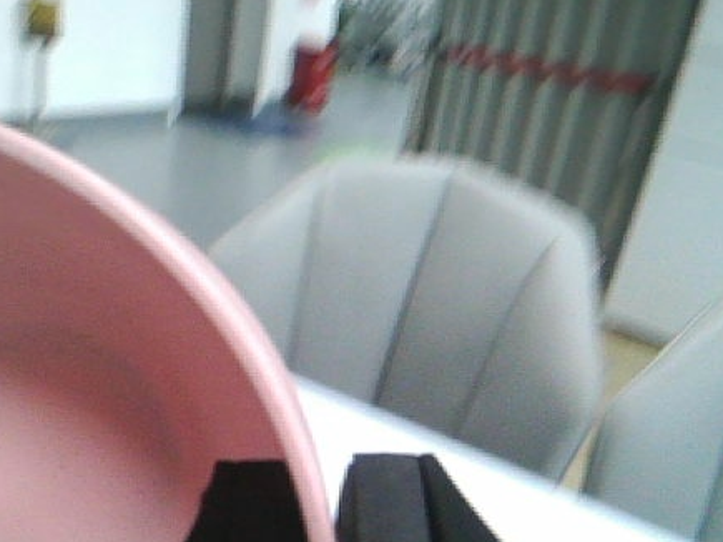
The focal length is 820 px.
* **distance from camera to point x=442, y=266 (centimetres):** 99.5
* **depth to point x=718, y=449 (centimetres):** 86.5
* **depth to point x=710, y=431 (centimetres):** 85.7
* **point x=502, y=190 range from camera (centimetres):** 99.7
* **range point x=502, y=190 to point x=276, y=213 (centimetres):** 27.4
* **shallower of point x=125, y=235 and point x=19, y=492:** point x=125, y=235
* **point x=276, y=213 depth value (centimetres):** 100.3
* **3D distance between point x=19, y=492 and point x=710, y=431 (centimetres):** 82.2
